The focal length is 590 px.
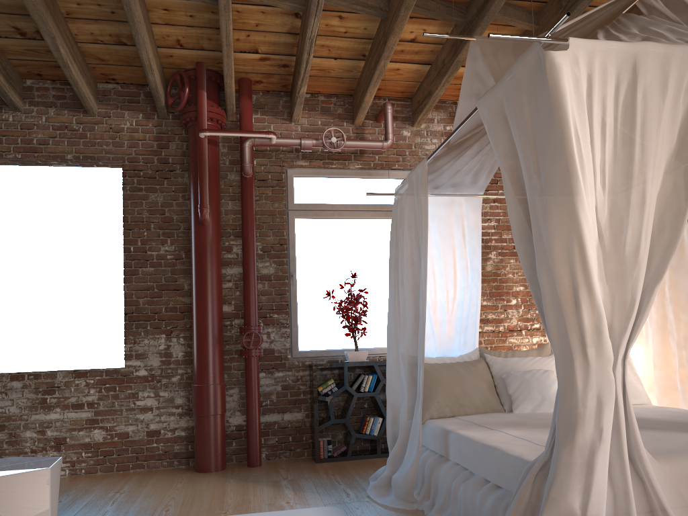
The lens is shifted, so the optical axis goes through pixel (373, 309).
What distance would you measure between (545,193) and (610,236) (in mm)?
298

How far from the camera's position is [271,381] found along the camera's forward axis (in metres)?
5.33

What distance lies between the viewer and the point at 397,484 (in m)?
3.65

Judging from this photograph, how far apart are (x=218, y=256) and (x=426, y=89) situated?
236cm

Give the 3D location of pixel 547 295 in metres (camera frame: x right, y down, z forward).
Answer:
(0.66, -0.05, 2.25)

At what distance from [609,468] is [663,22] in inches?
86.2

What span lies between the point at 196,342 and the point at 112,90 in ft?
7.76

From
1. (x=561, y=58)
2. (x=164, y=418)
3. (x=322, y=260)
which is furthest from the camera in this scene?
(x=322, y=260)

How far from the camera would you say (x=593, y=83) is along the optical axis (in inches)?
86.4

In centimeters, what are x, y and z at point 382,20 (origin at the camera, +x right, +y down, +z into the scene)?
(6, -215, 441)

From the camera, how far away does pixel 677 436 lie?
9.14 feet

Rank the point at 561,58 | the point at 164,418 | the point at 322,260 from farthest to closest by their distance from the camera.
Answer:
the point at 322,260 > the point at 164,418 > the point at 561,58

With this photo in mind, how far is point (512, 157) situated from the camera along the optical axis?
8.35 ft

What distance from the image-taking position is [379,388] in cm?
523

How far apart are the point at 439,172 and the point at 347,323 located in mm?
1753

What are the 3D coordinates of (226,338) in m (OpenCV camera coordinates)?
(-1.30, 0.26, 5.27)

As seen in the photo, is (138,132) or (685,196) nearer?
(685,196)

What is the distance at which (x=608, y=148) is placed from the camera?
2.24 m

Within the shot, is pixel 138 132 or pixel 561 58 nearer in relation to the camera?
pixel 561 58

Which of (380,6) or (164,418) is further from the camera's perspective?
(164,418)

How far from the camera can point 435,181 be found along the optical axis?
4.26 meters

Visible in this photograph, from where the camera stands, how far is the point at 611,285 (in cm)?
222

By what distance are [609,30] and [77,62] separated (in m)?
3.86
